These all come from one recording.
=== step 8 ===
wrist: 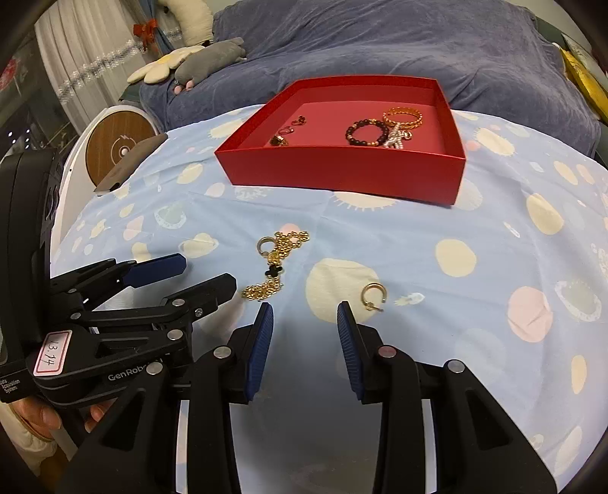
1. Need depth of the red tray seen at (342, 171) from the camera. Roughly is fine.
191 mm
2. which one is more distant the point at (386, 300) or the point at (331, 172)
the point at (331, 172)
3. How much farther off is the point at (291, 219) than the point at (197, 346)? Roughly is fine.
54 mm
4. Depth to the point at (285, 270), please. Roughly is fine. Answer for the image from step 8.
176 mm
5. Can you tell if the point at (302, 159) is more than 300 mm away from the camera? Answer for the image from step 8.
no
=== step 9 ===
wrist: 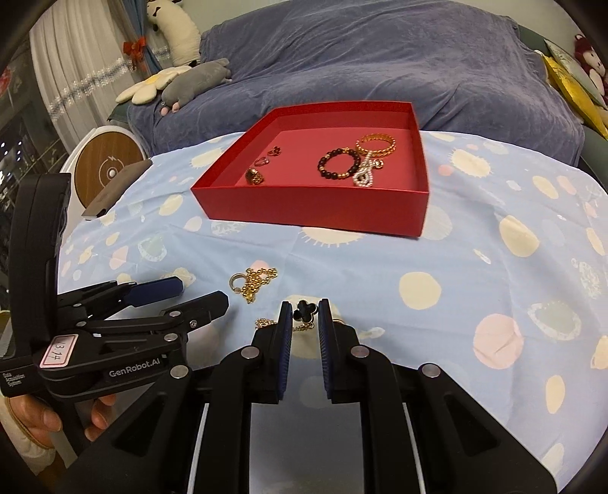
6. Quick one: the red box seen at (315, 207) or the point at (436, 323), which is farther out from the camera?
the red box seen at (315, 207)
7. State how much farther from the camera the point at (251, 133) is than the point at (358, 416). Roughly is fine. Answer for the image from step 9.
209 mm
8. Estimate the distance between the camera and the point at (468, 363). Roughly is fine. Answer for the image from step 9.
117 mm
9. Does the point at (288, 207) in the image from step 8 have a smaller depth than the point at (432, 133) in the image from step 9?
yes
